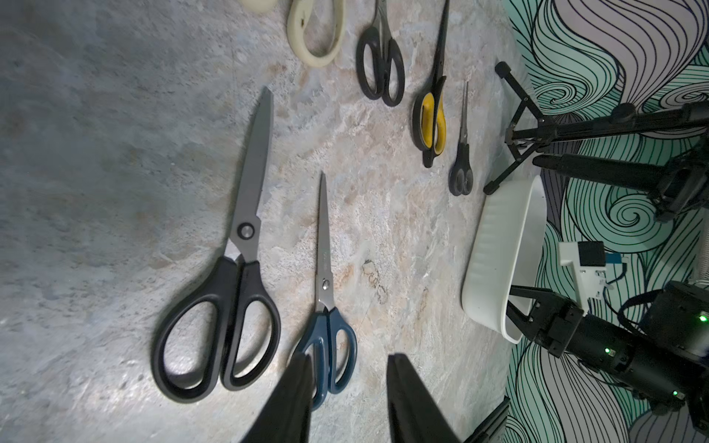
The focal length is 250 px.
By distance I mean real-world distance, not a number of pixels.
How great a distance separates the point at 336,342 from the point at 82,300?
165 millimetres

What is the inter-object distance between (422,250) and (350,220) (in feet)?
0.413

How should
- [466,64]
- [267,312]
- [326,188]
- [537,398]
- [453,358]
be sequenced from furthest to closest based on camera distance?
[537,398] > [453,358] > [466,64] > [326,188] > [267,312]

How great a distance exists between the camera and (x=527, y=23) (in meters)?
0.455

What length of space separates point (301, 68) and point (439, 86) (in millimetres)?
171

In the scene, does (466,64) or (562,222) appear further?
(562,222)

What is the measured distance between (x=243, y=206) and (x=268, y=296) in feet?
0.181

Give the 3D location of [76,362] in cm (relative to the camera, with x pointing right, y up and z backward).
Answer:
(-12.1, -5.7, -11.0)

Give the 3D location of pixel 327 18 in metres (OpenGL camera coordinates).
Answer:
(-0.016, 0.138, -0.177)

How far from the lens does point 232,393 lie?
15.9 cm

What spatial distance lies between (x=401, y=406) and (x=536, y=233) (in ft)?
1.734

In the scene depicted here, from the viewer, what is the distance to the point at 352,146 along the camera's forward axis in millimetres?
207

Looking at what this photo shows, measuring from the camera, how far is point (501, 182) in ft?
1.354

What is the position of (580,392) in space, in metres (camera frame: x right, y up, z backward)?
(0.571, -0.385, -0.612)

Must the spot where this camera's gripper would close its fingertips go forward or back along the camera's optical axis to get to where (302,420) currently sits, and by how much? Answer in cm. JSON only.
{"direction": "back", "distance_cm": 1.7}

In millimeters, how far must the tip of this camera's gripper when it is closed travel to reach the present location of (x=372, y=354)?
174

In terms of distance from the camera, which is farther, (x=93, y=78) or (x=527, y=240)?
(x=527, y=240)

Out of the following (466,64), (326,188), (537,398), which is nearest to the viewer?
(326,188)

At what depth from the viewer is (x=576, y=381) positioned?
2.033ft

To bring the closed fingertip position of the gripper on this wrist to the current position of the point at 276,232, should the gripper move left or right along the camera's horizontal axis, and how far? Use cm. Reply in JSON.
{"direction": "left", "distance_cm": 5.0}

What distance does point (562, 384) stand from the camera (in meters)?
0.635

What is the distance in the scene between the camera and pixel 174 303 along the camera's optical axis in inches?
5.23

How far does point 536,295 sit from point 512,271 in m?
0.045

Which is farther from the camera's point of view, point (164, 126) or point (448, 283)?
point (448, 283)

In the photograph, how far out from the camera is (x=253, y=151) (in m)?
0.150

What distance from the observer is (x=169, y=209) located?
0.127m

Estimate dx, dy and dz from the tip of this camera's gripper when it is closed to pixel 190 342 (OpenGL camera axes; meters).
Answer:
(-0.090, -0.011, -0.045)
